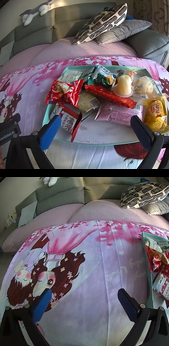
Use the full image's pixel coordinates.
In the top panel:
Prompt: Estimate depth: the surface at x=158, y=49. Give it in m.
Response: 0.307

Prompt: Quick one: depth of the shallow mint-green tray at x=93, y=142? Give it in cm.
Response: 13.4

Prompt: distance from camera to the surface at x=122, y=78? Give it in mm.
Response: 159

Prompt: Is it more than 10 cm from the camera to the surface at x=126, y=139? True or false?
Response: true

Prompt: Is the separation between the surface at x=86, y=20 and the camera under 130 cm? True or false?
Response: true

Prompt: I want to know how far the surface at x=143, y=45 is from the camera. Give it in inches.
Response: 14.2

